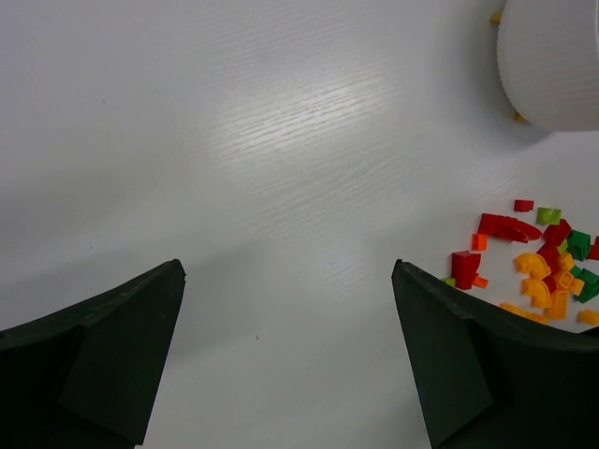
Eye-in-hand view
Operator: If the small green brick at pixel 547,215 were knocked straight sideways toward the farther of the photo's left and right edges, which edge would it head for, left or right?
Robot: Left
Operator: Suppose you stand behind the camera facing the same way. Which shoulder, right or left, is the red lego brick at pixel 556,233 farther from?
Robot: Left
